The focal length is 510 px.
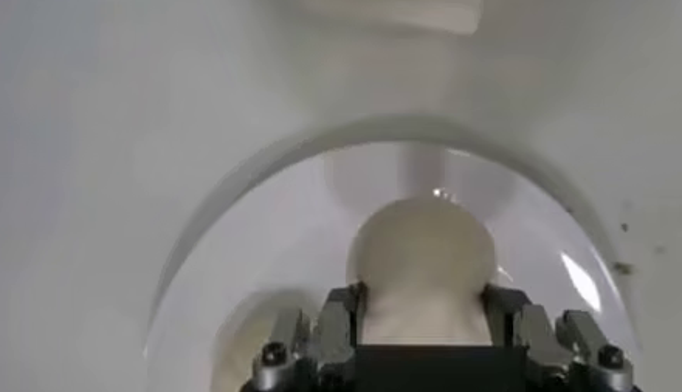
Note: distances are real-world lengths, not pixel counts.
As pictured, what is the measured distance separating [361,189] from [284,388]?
0.660 ft

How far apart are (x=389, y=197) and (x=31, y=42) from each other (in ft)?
0.85

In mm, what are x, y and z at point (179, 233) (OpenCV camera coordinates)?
(-105, 24, 349)

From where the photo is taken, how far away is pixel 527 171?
35.1cm

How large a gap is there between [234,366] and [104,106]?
0.625 ft

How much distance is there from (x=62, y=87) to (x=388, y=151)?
8.63 inches

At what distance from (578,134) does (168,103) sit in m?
0.29

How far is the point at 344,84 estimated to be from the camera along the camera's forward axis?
1.158 ft

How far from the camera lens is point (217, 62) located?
1.162 ft

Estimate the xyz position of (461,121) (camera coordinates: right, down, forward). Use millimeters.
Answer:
(86, -53, 352)

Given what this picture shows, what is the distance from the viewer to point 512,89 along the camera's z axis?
0.35 m

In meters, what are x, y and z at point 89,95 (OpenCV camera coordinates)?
(-0.165, -0.067, 0.354)

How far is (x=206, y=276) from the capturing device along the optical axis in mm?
325

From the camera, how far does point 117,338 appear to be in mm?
346

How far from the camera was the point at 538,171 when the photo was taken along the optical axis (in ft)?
1.15

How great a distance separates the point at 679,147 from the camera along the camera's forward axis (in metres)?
0.35

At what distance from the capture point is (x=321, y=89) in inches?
13.89

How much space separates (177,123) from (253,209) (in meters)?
0.08
